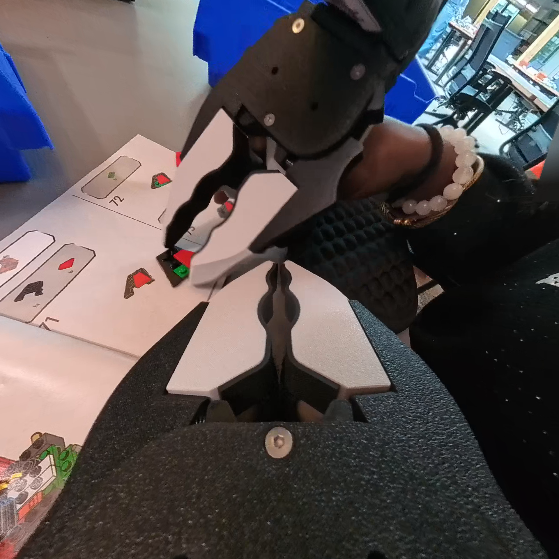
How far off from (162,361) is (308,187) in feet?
0.311

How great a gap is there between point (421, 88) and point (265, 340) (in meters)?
0.404

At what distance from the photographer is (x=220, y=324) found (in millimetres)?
85

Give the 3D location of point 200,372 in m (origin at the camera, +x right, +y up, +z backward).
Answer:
(-0.023, -0.027, -0.068)

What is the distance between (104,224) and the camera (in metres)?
0.164

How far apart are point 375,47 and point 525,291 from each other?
21.3 centimetres

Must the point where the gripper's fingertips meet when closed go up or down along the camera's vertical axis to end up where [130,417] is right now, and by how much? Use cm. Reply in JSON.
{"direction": "down", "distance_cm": 4.3}

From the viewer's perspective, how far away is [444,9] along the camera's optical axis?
3129 millimetres

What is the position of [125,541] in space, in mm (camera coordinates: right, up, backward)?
(-25, -43, -38)

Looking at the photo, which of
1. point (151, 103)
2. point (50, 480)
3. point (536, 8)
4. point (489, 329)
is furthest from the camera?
point (536, 8)

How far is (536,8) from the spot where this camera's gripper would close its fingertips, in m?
6.437

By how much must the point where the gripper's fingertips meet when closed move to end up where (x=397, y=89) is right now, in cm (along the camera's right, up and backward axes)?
(13.5, 20.8, -12.3)

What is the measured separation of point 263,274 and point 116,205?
140mm

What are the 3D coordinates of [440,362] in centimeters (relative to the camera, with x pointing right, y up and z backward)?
(13.2, -6.9, -19.3)

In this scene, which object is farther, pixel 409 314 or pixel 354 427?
pixel 409 314

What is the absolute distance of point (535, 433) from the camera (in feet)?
0.440

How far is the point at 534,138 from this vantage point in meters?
1.914

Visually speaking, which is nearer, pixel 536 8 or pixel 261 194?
pixel 261 194

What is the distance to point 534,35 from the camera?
346.0cm

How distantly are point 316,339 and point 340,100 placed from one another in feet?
0.335

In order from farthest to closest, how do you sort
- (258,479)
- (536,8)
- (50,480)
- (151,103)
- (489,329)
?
(536,8) > (151,103) > (489,329) > (50,480) > (258,479)

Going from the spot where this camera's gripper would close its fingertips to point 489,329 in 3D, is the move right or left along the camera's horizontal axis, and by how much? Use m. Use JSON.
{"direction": "right", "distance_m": 0.167}

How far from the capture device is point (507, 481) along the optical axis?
13.8 cm

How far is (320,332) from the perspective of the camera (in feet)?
0.265

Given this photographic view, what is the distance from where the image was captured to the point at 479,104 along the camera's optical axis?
265.8 centimetres

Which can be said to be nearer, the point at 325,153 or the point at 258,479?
the point at 258,479

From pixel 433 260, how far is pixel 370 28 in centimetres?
25.5
